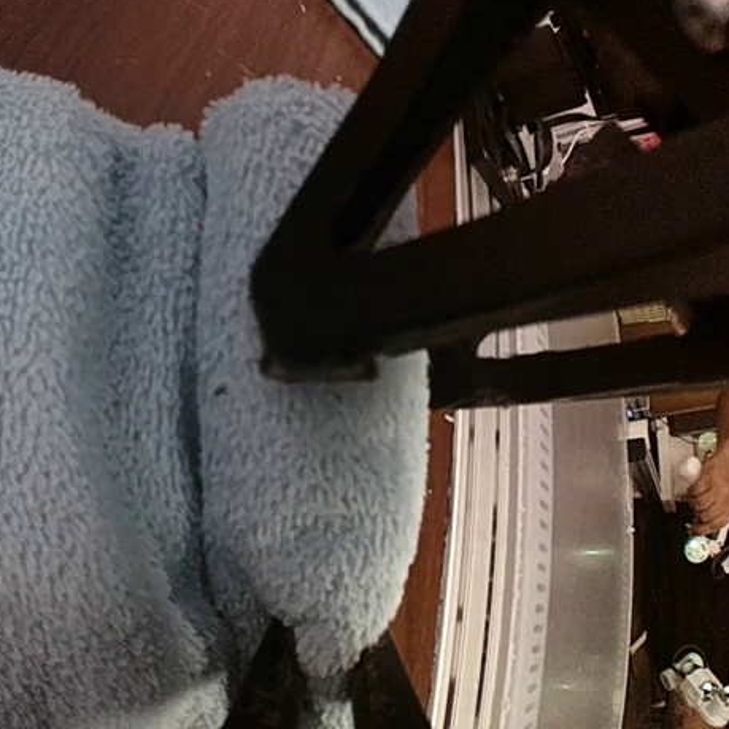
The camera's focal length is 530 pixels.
What left-right and up-down translation of the end effector aligns it with the towel located at (64, 499), leaving depth alone? (Unit: cm)
left 3.9 centimetres, up 3.9 centimetres
the depth at the towel located at (64, 499)? (Unit: cm)
7.1 centimetres
